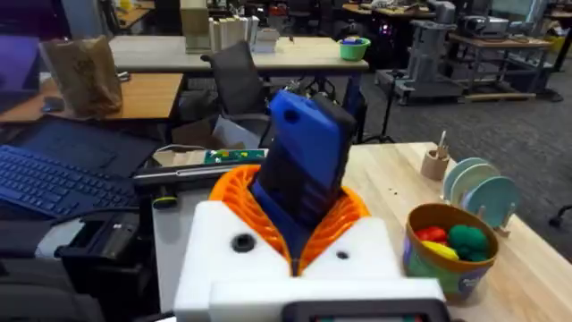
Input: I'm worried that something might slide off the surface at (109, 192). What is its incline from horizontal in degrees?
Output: 13°
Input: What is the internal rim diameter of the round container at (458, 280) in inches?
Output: 5.1 inches
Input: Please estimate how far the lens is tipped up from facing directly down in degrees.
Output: 62°
